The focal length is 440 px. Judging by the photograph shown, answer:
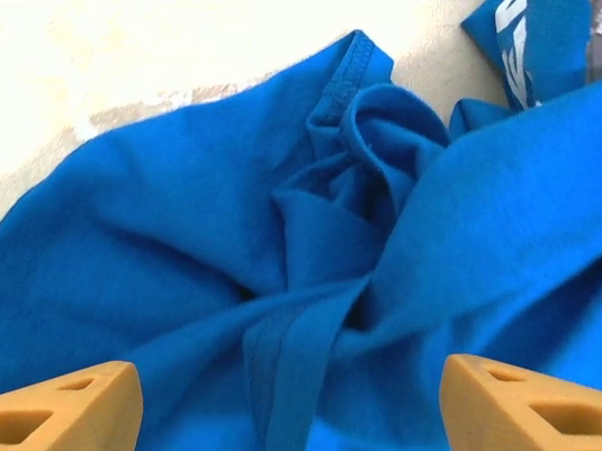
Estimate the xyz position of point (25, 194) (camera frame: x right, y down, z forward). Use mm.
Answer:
(-83, -10, 128)

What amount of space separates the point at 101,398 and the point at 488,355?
0.091m

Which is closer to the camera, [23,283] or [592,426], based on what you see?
[592,426]

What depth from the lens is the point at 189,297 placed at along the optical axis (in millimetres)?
138

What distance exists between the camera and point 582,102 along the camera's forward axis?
0.116m

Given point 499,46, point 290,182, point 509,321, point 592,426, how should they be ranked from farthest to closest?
point 499,46 → point 290,182 → point 509,321 → point 592,426

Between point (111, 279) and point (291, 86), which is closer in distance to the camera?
point (111, 279)

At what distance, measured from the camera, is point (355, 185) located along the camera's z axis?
0.145m

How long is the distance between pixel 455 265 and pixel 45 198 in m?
0.116

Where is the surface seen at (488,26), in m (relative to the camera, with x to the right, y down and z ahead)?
(0.079, -0.084, 0.185)

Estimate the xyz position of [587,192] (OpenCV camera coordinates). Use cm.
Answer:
(7.1, -0.8, 11.1)

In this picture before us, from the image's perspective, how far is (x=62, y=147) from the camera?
0.143 meters

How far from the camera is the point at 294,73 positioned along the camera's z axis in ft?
0.544

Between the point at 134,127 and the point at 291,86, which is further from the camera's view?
the point at 291,86

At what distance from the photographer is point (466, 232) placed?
106 millimetres

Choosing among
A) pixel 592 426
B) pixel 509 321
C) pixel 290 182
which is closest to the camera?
pixel 592 426

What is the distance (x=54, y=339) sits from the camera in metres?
0.125

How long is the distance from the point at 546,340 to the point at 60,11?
0.184 m

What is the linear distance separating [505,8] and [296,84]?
8.8 cm

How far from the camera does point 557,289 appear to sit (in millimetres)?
114

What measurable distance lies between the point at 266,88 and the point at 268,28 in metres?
0.029

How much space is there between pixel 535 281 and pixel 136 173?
0.115 m

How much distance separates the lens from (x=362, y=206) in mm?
146
